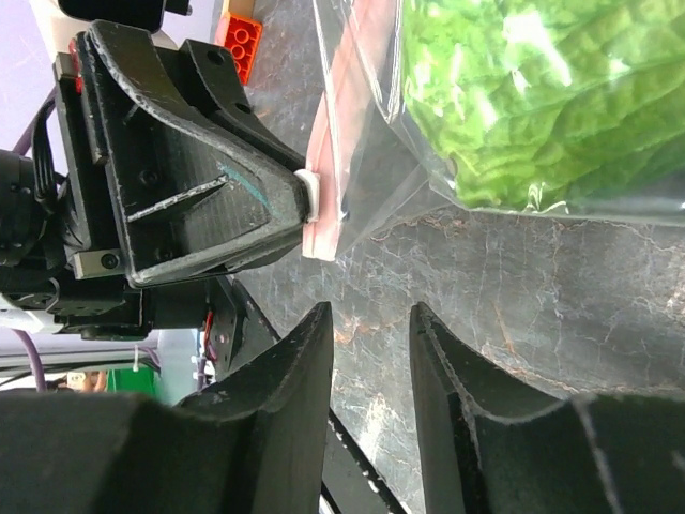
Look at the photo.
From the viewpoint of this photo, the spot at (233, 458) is 5.0 cm away.
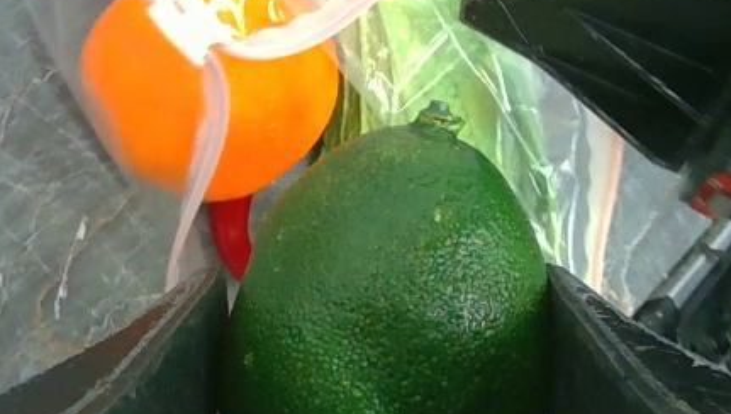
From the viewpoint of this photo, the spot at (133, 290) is 24.6 cm away.
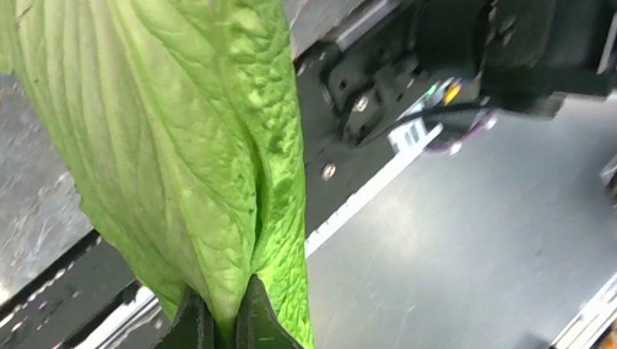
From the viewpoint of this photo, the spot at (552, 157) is 58.8 cm away.
